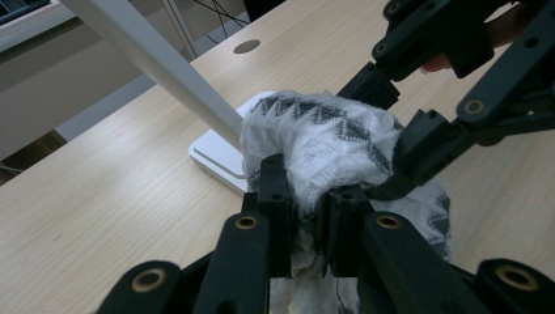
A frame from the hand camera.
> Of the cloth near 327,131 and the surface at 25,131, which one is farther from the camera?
surface at 25,131
